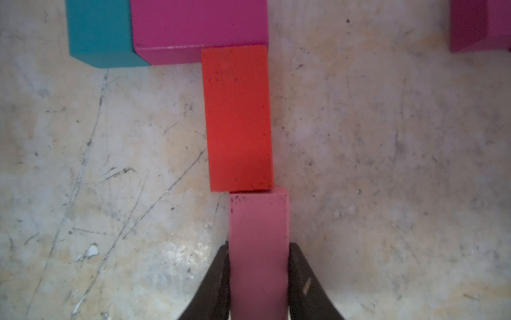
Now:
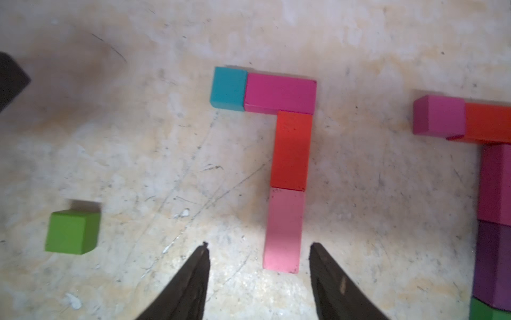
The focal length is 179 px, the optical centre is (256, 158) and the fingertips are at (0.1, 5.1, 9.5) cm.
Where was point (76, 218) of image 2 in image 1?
out of view
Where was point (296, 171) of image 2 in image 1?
[252, 154]
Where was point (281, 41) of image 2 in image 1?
out of view
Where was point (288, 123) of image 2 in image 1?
[222, 70]
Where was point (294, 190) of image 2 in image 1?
[252, 189]
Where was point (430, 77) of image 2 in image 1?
out of view
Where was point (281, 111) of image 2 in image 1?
[206, 49]
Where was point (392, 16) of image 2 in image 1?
out of view
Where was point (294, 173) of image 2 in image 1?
[249, 160]
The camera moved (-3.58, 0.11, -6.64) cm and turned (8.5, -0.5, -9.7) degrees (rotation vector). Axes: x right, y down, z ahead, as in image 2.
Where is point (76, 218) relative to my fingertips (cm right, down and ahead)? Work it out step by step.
In image 1: out of view, so can't triangulate
Depth by eye ≈ 14.7 cm
Right of the camera ≈ -14.8 cm
Down from the camera ≈ 4.6 cm
Offset = (right, down, depth) − fingertips = (-14.8, 4.6, 14.7) − (0.1, 5.1, 9.5) = (-14.9, -0.5, 5.2) cm
Is that point where the fingertips would close? no
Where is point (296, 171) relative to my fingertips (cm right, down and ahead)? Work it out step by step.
In image 1: (252, 154)
Lens distortion: small
Without the rotation = (252, 154) rotated by (-8.5, 0.5, 9.7) degrees = (252, 180)
Disparity in x = 252 − 296 = -44 px
Pixels from centre = 252 − 256 = -4 px
Depth = (focal length × move right − pixels from centre × move ahead) ÷ disparity = (179 × (-3.58) − (-4) × (-6.64)) ÷ (-44) = (-640.82 − 26.56) ÷ (-44) = -667.38 ÷ (-44) = 15.2 cm
Right of the camera = (x − centre x) × depth ÷ focal length = (296 − 256) × 15.2 ÷ 179 = 3.4 cm
Down from the camera = (y − centre y) × depth ÷ focal length = (171 − 158) × 15.2 ÷ 179 = 1.1 cm
Offset = (right, down, depth) − fingertips = (3.4, 1.1, 15.2) − (0.1, 5.1, 9.5) = (3.3, -4.0, 5.7) cm
Is that point where the fingertips would close? no
